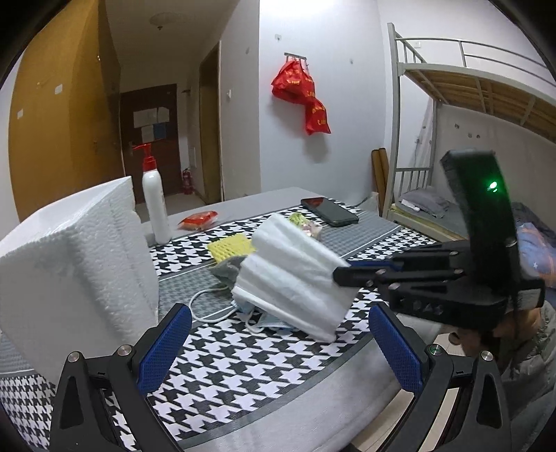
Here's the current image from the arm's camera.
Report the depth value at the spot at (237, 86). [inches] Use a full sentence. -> From the lens, the spot at (237, 86) is about 53.8 in away.
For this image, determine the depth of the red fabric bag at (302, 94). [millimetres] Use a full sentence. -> The distance between the lens and the red fabric bag at (302, 94) is 1212 mm.
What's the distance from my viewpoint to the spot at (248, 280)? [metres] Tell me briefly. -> The spot at (248, 280) sits 0.200 m from the camera.
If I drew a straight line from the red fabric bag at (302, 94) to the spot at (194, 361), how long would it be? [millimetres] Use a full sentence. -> The vector from the red fabric bag at (302, 94) to the spot at (194, 361) has a length of 1553 mm.
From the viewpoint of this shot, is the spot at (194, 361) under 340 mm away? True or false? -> true
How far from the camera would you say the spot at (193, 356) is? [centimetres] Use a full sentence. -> The distance between the lens and the spot at (193, 356) is 18.2 cm.
